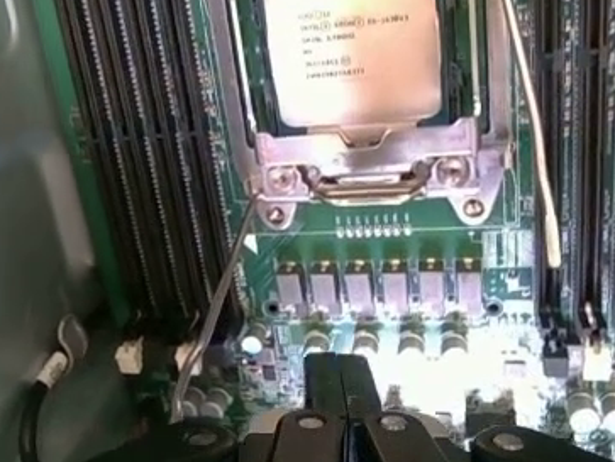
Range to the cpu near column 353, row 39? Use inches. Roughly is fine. The camera is 7 inches from the cpu near column 353, row 39.
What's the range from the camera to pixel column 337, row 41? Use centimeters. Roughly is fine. I'd say 17 centimeters.
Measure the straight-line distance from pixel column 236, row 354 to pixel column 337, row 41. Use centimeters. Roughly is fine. About 11 centimeters, straight-line.
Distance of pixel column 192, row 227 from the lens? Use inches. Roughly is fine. Roughly 8 inches.
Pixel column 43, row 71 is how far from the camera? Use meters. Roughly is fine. I'd say 0.19 meters.
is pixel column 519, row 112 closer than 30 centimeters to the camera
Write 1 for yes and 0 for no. 1
